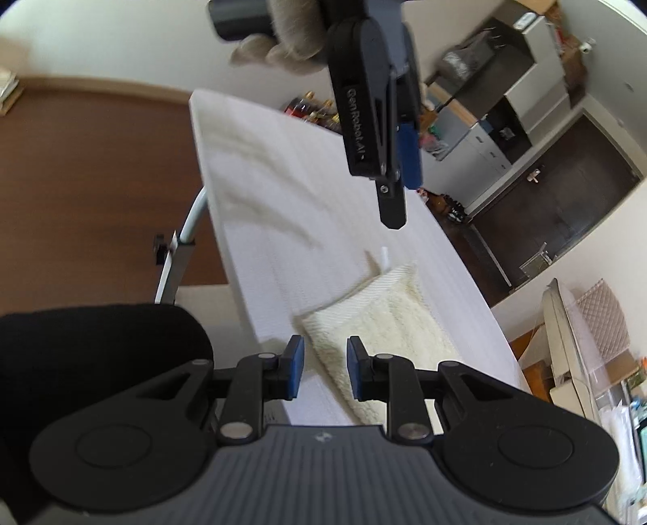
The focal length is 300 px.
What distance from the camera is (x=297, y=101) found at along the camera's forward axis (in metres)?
1.594

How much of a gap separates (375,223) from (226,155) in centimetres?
17.5

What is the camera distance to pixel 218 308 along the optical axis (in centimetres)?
49.3

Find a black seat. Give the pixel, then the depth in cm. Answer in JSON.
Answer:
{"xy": [101, 355], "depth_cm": 20.6}

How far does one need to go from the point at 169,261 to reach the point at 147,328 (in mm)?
144

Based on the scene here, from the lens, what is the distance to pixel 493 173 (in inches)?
105.19

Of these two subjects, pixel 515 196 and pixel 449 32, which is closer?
pixel 449 32

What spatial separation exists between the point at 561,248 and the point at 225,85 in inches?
130.44

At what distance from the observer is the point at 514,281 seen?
9.138ft

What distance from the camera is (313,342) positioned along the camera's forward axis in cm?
17.9

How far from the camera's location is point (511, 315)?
164.8cm

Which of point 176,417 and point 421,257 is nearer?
point 176,417

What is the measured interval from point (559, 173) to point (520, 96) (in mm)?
1241

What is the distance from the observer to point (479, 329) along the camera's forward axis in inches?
13.58

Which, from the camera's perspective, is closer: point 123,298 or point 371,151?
point 371,151

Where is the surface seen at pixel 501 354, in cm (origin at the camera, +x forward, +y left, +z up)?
(34.9, -24.1, -11.1)

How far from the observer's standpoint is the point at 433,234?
16.98 inches

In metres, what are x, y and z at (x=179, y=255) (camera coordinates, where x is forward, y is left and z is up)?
(0.371, 0.194, 0.024)
